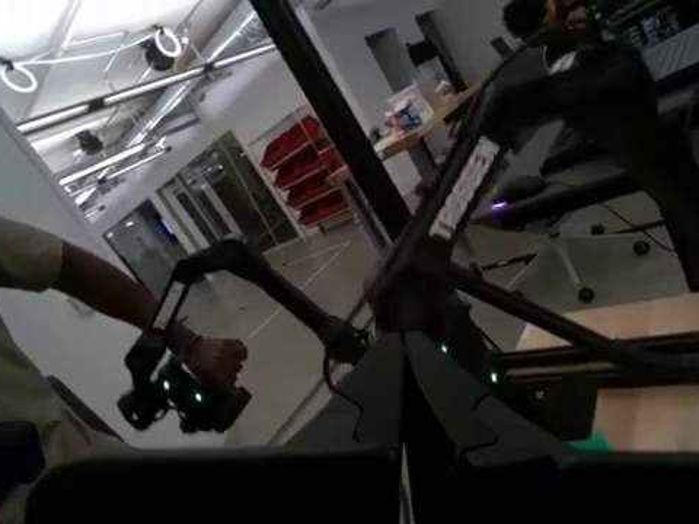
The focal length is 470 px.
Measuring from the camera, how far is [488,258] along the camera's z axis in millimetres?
2982

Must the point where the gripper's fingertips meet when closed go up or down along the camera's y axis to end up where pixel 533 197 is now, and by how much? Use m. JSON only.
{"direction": "up", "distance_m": 0.155}

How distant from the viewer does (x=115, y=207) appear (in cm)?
538.2

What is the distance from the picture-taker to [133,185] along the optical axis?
17.878 ft

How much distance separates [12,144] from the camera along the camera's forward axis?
8.188 feet

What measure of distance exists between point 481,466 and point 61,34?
466.3 centimetres

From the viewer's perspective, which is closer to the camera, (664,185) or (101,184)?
(664,185)

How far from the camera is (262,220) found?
5825 millimetres

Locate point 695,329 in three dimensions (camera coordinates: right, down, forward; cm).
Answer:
(45.5, 8.9, 60.6)

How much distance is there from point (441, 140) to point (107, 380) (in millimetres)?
2631

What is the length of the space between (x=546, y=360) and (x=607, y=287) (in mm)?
1641

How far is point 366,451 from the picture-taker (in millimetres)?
35

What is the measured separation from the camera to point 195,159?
18.392 feet

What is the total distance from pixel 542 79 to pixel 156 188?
570.7 centimetres

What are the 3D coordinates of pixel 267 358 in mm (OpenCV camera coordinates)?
(-625, 738, 3592)

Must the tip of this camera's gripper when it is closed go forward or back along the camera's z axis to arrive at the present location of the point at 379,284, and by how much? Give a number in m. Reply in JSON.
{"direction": "forward", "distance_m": 0.324}

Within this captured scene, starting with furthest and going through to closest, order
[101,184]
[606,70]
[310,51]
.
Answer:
1. [101,184]
2. [310,51]
3. [606,70]

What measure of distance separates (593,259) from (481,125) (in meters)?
2.266

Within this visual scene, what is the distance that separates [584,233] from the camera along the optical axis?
8.629ft

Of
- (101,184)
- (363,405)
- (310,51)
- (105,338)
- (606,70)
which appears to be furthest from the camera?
(101,184)

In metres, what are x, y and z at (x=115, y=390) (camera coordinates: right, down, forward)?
(-1.243, 0.686, 2.500)

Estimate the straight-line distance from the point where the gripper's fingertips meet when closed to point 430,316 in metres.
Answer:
0.319

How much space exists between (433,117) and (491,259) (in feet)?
3.138

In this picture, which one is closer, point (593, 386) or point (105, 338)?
point (593, 386)

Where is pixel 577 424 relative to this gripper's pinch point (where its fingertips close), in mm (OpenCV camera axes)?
(184, 121, 290)

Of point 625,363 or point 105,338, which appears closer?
point 625,363

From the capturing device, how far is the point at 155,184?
5.517 meters
